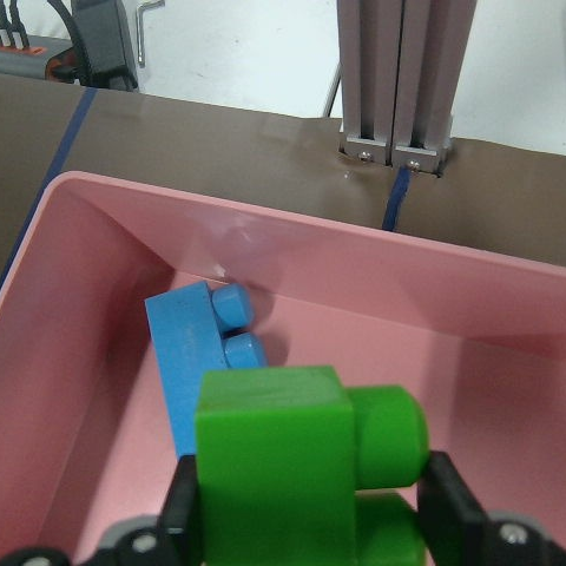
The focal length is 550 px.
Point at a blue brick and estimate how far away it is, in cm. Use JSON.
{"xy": [191, 317], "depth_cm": 31.2}
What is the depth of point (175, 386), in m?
0.301
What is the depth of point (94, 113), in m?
0.416
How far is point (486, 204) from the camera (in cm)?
34.4
